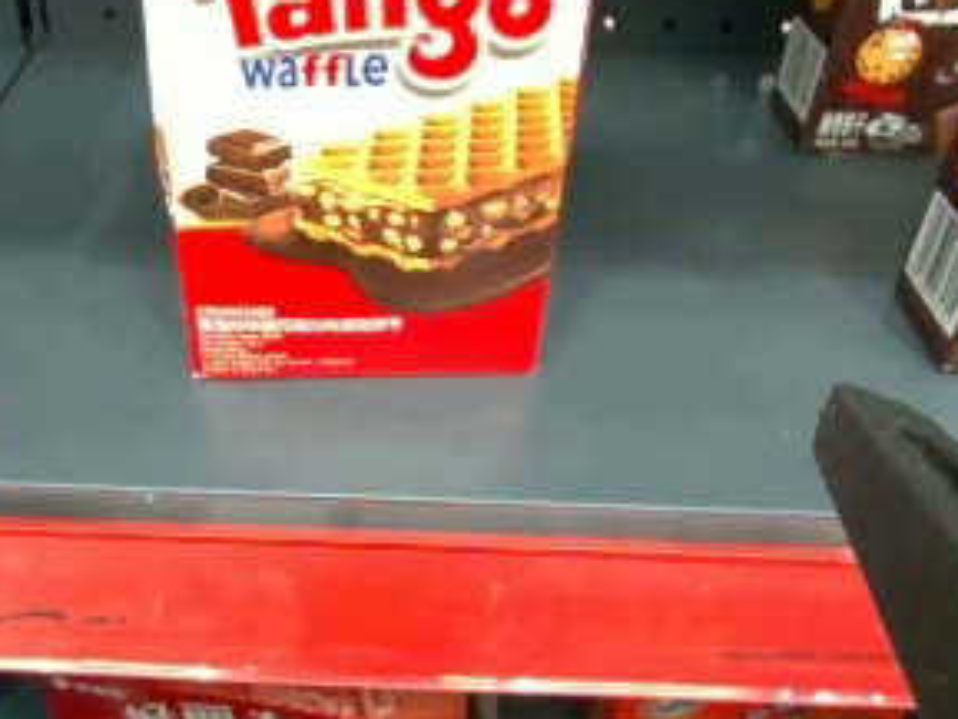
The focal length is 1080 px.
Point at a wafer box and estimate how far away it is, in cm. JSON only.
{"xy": [372, 117], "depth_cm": 24.2}
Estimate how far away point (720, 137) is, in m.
0.389
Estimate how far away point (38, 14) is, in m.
0.461
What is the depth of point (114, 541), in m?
0.254
